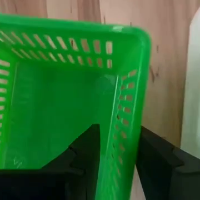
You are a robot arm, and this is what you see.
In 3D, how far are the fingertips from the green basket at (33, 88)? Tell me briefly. Measured at the fingertips, my distance to the green basket at (33, 88) is 8.6 centimetres.
